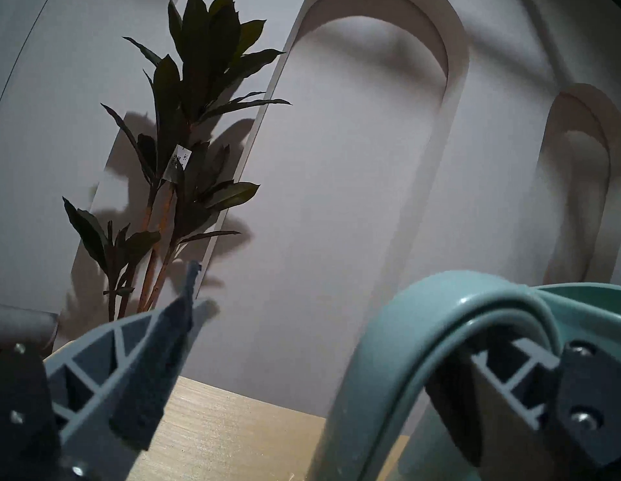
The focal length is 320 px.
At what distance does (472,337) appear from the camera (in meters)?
0.08

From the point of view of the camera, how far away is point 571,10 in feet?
4.51

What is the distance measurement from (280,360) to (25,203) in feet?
4.67

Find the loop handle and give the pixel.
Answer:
(372, 346)

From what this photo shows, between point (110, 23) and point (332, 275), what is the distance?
1.61 m

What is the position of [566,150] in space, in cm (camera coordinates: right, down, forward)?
(153.4, -51.8, 165.9)

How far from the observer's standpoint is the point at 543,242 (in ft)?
5.54

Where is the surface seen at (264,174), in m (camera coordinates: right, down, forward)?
(-0.212, -0.303, 1.446)

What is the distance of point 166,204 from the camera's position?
1086 millimetres

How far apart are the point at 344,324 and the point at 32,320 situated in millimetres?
1368

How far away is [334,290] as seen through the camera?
60.61 inches

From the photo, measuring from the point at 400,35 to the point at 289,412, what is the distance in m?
1.73

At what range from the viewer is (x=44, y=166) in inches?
50.01

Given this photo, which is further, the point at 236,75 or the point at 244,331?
the point at 244,331

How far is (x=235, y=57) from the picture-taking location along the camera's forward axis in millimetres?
963

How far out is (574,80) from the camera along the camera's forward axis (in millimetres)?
1410

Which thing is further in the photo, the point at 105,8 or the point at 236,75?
the point at 105,8

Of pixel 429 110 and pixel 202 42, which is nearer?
pixel 202 42
